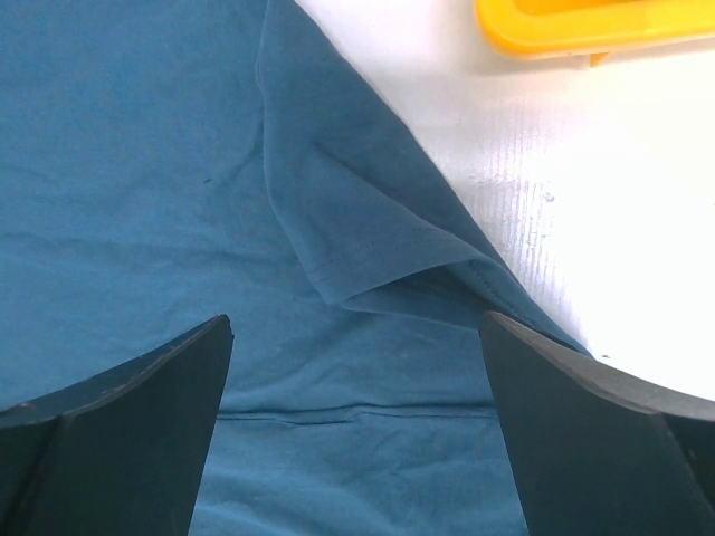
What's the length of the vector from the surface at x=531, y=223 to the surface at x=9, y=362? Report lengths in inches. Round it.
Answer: 13 in
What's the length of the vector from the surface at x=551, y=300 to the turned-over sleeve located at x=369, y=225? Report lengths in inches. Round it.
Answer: 4 in
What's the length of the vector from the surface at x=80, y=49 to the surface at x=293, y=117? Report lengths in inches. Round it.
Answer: 5 in
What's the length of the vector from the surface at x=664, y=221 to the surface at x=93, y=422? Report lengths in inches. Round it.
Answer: 9 in
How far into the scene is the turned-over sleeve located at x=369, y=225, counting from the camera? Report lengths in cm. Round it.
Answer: 19 cm
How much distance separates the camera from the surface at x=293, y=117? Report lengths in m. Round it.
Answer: 0.21 m
